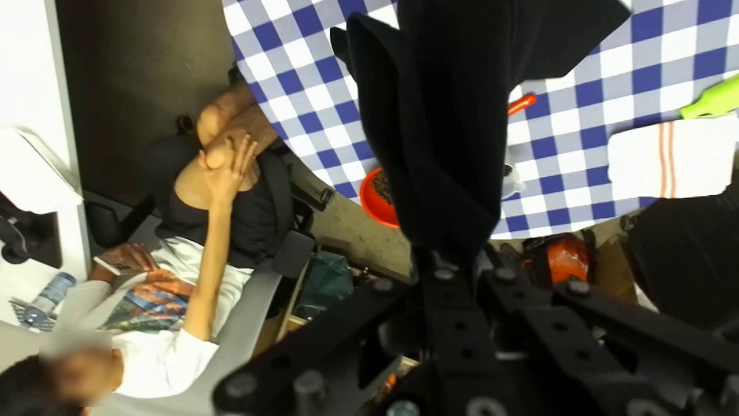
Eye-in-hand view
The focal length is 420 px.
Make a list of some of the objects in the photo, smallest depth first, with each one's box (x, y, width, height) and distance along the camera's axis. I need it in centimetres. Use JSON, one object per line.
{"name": "white towel", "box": [608, 115, 131, 84], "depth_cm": 71.3}
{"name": "orange marker", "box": [508, 94, 28, 22], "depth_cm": 71.8}
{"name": "orange bowl", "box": [359, 168, 40, 60], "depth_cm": 91.6}
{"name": "white towel", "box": [0, 128, 83, 86], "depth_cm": 106.0}
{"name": "smartphone", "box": [94, 253, 53, 23], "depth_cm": 109.7}
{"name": "clear water bottle", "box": [21, 272, 55, 55], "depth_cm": 136.5}
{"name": "gray office chair", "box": [85, 136, 230, 280], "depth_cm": 149.2}
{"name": "cardboard box", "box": [594, 235, 44, 69], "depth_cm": 164.1}

